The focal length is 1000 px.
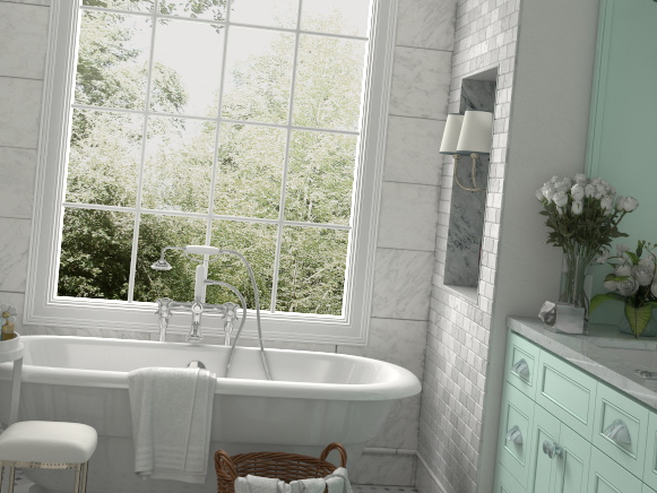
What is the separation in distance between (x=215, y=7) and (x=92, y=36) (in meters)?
1.28

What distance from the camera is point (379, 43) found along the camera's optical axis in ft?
17.8

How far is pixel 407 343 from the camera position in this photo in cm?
557

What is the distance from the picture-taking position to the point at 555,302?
13.3ft

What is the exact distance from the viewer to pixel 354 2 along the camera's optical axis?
34.3 feet

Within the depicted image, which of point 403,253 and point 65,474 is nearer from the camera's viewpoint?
point 65,474

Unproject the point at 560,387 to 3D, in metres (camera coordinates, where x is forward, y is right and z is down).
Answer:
(3.69, 0.85, 0.52)

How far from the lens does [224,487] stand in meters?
4.00

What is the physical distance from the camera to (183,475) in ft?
14.2

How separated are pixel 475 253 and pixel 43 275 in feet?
7.45

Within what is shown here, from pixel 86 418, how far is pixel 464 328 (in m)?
1.77

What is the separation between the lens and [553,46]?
4.30 meters

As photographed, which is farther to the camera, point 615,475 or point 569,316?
point 569,316

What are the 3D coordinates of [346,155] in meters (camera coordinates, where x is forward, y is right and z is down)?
(10.57, 0.19, -0.97)

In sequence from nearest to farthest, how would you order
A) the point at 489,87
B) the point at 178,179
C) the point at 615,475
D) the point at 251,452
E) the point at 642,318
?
the point at 615,475, the point at 642,318, the point at 251,452, the point at 489,87, the point at 178,179

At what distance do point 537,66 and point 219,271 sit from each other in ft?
21.8

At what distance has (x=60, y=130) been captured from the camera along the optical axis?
5.27 metres

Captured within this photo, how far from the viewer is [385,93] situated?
5.44 metres

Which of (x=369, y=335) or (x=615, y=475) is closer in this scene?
(x=615, y=475)

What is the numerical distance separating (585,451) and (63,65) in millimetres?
3344

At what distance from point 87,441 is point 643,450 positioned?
2105 mm

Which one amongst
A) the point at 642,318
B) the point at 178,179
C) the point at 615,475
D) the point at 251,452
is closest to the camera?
the point at 615,475

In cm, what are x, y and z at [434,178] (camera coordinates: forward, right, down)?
(551, 59, -38)
